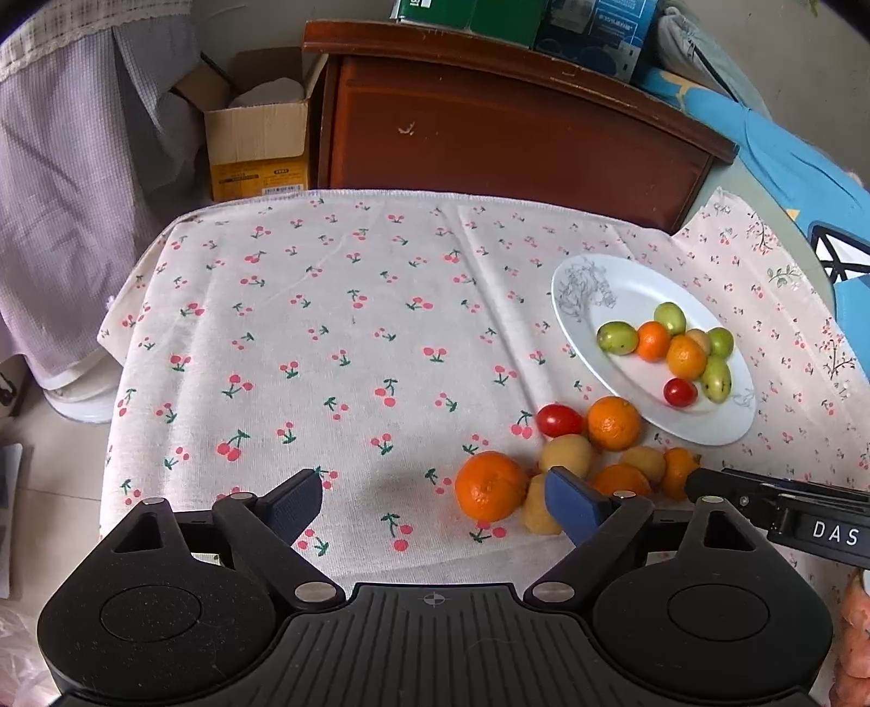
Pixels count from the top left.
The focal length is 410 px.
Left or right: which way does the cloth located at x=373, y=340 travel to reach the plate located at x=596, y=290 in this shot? right
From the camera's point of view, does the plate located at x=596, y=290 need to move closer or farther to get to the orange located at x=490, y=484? closer
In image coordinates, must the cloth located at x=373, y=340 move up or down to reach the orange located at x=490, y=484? down
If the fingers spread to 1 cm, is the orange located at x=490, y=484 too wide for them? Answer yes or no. yes
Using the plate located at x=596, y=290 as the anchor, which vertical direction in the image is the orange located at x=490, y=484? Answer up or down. down
